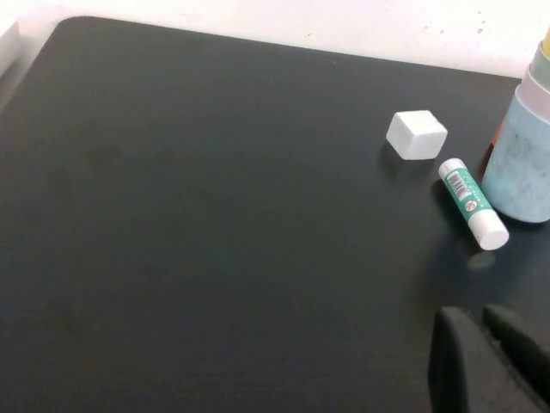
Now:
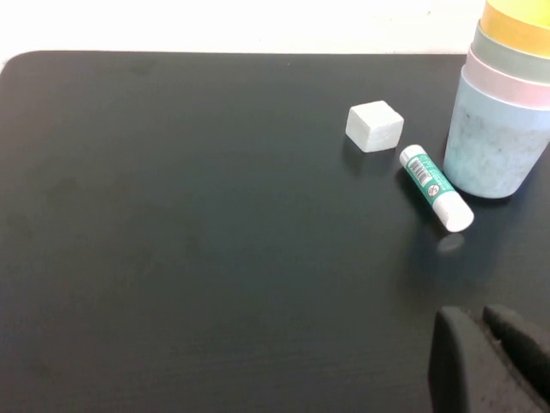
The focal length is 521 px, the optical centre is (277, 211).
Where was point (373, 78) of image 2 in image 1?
[419, 87]
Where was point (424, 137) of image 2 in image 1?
[465, 151]
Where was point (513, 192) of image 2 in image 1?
[548, 219]
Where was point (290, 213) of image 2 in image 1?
[323, 209]
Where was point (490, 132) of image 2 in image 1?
[536, 156]
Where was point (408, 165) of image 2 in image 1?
[447, 178]
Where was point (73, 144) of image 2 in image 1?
[119, 112]
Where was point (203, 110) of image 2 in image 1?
[247, 96]
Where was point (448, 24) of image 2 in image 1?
[501, 43]
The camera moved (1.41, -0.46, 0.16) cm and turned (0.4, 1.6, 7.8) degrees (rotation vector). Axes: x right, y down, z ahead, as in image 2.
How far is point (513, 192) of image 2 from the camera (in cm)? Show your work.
Match in image 1: (548, 219)
Lens distortion: small
With the camera's turn undone = (548, 219) rotated by (-0.4, -1.6, -7.8) degrees = (529, 187)
Parallax in x = 529 - 513 = 16 px
Pixels from centre = 529 - 277 = 252 px
Depth = (focal length * move right - pixels from centre * move ahead) / parallax = (521 * 1.41 - 252 * 0.16) / 16 = (734.61 - 40.32) / 16 = 694.29 / 16 = 43.4 cm
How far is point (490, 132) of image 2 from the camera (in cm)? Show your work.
Match in image 1: (536, 156)
Lens distortion: small
With the camera's turn undone = (536, 156) rotated by (-0.4, -1.6, -7.8) degrees = (508, 127)
Parallax in x = 508 - 490 = 18 px
Pixels from centre = 508 - 277 = 231 px
Depth = (focal length * move right - pixels from centre * move ahead) / parallax = (521 * 1.41 - 231 * 0.16) / 18 = (734.61 - 36.96) / 18 = 697.65 / 18 = 38.8 cm
